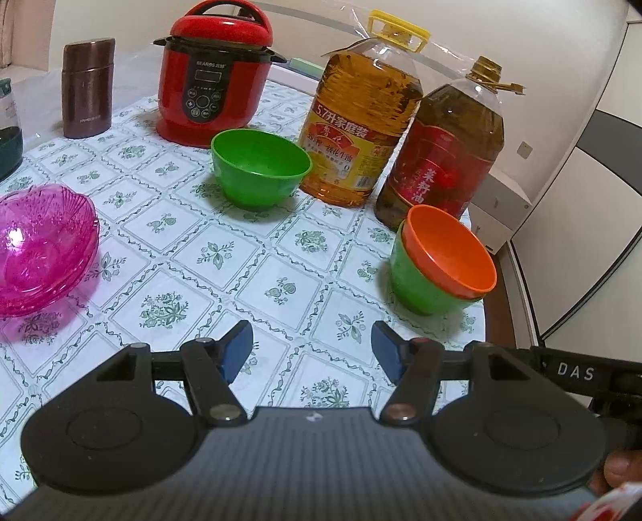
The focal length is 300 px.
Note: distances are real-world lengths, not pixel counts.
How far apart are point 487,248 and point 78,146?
6.038 ft

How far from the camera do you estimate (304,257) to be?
38.3 centimetres

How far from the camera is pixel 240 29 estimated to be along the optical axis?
39.4 cm

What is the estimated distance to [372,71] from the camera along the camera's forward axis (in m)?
0.379

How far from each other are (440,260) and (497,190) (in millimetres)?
1251

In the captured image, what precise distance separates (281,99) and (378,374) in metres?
0.846

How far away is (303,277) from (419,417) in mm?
304

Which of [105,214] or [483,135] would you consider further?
[483,135]

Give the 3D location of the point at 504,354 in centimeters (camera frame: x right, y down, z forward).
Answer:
(6.3, 3.3, 8.0)

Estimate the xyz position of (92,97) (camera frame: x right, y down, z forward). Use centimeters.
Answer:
(-41.4, -29.3, 39.0)

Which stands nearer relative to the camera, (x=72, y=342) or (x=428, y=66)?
(x=72, y=342)

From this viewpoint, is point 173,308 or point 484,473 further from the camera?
point 173,308

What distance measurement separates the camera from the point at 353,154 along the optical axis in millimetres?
460

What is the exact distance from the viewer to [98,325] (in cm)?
22.1

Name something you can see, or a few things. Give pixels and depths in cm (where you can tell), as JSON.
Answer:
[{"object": "single green bowl", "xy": [259, 166]}, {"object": "red electric cooker", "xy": [215, 76], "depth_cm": 41.4}, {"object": "orange bowl", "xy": [450, 251], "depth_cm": 41.9}, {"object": "flowered tablecloth", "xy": [249, 281], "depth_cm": 32.7}, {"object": "brown flask", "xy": [86, 88], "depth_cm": 36.9}]

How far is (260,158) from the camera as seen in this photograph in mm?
465

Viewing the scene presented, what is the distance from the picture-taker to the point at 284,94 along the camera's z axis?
918mm

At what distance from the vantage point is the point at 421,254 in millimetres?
317
